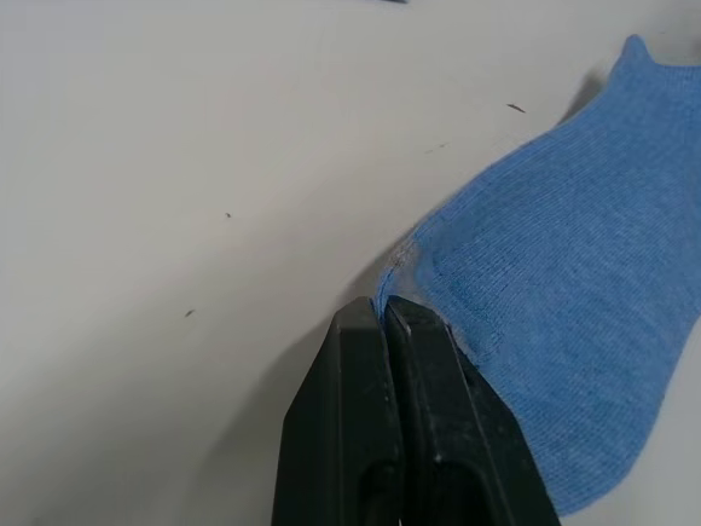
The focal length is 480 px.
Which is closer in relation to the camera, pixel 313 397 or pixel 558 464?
pixel 313 397

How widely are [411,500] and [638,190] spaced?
13.3cm

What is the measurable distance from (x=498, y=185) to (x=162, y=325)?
0.093m

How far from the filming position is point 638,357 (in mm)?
120

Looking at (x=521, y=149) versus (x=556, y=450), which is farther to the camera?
(x=521, y=149)

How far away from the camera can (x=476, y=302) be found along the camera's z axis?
11.3 centimetres

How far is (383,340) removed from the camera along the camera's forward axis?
7.4 centimetres

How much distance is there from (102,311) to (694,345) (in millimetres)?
161

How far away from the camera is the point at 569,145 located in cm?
15.1

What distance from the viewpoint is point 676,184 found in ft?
0.523

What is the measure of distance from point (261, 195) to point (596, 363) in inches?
3.69

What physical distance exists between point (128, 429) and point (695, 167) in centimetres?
19.1

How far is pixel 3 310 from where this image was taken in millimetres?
95

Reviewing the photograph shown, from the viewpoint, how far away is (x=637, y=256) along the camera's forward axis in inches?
5.43

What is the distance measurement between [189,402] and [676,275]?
13.6 centimetres

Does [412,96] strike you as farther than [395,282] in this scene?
Yes

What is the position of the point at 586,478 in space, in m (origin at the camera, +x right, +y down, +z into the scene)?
(0.051, 0.046, 0.103)

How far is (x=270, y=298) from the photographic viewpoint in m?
0.113

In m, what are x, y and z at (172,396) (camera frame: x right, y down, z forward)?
(-0.036, 0.027, 0.096)

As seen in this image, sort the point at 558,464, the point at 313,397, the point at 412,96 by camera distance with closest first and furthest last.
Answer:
the point at 313,397, the point at 558,464, the point at 412,96

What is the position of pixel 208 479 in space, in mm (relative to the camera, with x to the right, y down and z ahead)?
(-27, 42, 91)

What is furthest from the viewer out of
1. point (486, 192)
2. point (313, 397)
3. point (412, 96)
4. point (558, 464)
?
point (412, 96)

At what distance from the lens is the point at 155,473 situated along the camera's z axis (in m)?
0.089
